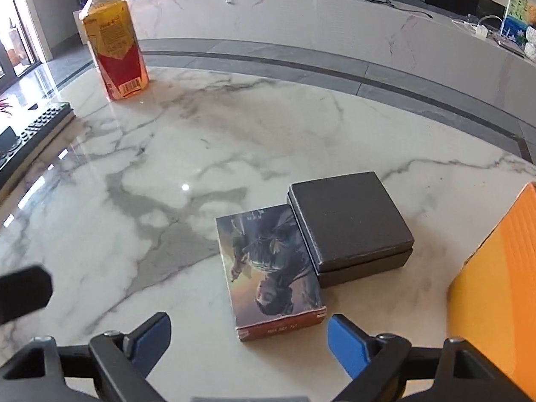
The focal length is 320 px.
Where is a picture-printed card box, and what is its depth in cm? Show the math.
Pixel: (271, 271)
Edges: (227, 280), (311, 261)
Size in pixels = √((311 - 227)² + (280 - 261)²) = 86 px
Actual size ≈ 5.3 cm
Depth = focal length × actual size / size in pixels = 320 × 5.3 / 86 = 19.7 cm
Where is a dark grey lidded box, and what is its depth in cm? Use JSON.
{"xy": [350, 224], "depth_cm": 20.1}
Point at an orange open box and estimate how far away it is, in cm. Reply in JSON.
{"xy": [511, 279], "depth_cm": 12.0}
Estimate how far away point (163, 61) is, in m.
1.34
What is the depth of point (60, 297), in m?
0.22
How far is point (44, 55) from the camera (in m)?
1.68
